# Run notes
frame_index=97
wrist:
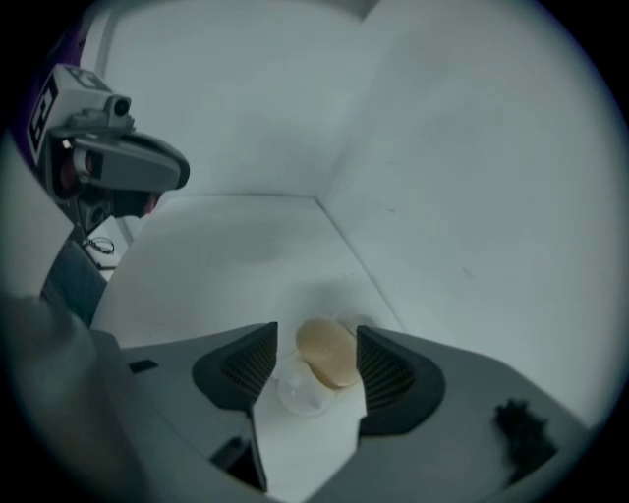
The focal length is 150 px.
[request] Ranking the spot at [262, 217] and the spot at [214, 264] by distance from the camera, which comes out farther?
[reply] Of the spot at [262, 217] and the spot at [214, 264], the camera is farther from the spot at [262, 217].
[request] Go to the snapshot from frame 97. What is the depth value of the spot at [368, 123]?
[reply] Seen from the camera, the spot at [368, 123] lies at a depth of 0.307 meters.
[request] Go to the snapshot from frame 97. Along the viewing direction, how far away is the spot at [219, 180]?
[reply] Judging by eye, the spot at [219, 180] is 0.472 meters from the camera.
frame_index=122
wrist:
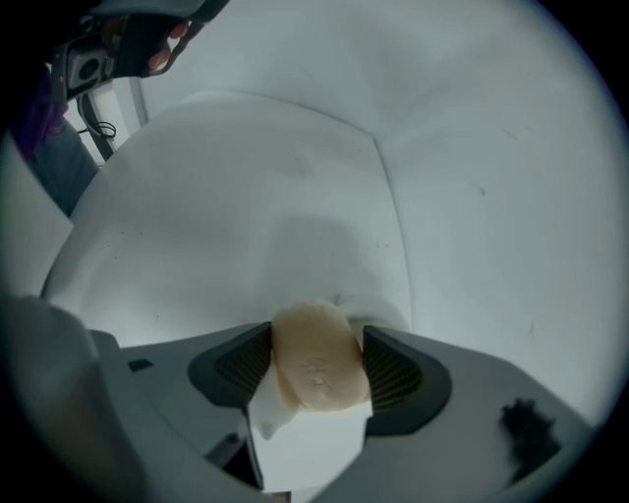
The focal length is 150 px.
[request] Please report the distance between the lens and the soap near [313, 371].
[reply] The soap near [313, 371] has a depth from the camera of 0.075 meters.
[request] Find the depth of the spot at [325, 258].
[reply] The z-distance from the camera to the spot at [325, 258] is 0.186 meters.
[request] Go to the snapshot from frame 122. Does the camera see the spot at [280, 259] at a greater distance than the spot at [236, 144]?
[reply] no
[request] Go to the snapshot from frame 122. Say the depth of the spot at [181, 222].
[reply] The camera sees the spot at [181, 222] at a depth of 0.140 meters.
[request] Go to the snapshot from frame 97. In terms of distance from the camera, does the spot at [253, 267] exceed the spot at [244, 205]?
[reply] no
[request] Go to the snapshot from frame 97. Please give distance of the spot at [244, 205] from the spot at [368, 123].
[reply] The vector from the spot at [244, 205] to the spot at [368, 123] has a length of 0.453 meters.
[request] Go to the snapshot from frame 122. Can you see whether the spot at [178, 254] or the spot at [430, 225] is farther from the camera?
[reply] From the camera's viewpoint, the farther of the spot at [178, 254] and the spot at [430, 225] is the spot at [430, 225].
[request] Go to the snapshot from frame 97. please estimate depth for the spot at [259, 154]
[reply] The spot at [259, 154] has a depth from the camera of 0.470 meters.
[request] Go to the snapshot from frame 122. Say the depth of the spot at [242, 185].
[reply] The spot at [242, 185] is at a depth of 0.179 meters.
